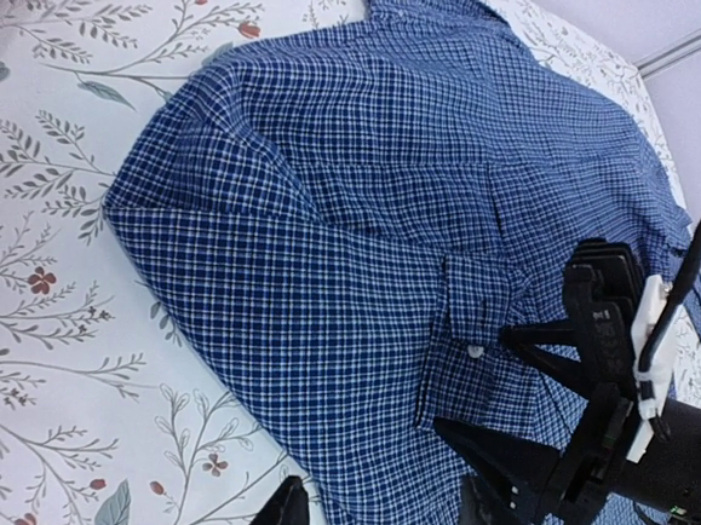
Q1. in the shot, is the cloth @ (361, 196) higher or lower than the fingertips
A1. Higher

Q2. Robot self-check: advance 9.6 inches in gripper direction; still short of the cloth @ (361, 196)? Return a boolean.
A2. False

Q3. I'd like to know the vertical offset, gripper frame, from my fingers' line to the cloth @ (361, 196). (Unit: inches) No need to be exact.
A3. up 1

